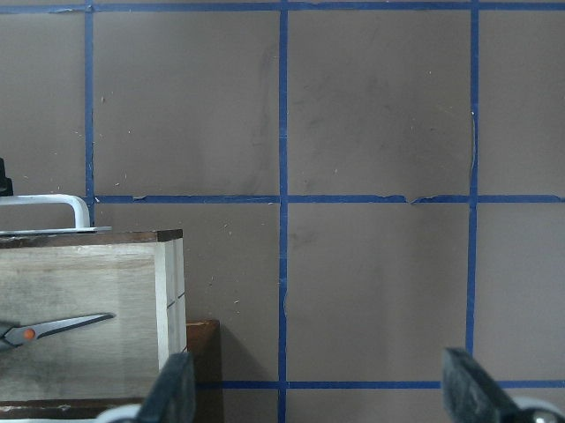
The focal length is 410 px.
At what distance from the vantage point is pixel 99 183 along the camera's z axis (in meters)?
0.516

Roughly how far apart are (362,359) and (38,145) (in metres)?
0.492

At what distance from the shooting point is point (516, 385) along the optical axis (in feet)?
1.720

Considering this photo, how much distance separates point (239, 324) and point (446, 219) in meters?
0.293

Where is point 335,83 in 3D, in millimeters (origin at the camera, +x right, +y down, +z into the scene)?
(65, -161, 508)

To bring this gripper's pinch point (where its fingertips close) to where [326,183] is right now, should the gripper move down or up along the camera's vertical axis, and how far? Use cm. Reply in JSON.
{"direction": "up", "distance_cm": 9.4}

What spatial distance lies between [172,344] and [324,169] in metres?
0.273

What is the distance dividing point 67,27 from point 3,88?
112 millimetres

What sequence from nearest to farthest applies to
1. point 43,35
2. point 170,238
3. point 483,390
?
point 483,390
point 170,238
point 43,35

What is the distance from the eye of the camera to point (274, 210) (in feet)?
1.694

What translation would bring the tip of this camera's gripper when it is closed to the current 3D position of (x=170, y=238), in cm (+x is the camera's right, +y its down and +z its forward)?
(-11.5, -3.5, 21.2)

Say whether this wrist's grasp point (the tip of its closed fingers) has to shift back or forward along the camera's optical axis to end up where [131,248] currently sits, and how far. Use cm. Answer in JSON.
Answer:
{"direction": "forward", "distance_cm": 23.5}

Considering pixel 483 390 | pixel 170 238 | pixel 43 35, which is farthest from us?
pixel 43 35

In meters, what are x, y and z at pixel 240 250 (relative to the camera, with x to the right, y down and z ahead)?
(-0.054, 0.048, 0.519)

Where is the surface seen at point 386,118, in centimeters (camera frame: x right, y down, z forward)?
(12.8, -11.8, 51.0)

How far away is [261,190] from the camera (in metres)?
0.515

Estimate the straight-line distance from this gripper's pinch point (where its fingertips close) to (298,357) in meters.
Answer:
0.385

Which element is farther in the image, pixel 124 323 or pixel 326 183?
pixel 326 183

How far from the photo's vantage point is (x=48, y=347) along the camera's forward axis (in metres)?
0.396

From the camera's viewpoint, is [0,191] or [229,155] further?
[229,155]

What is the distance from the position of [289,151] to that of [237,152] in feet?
0.210

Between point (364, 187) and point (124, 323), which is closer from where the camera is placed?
point (124, 323)

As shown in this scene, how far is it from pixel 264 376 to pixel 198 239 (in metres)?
0.196

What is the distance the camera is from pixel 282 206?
1.692 feet

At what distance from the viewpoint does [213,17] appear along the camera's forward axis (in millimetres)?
505

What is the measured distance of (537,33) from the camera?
50.4 centimetres

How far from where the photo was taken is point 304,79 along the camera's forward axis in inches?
20.01
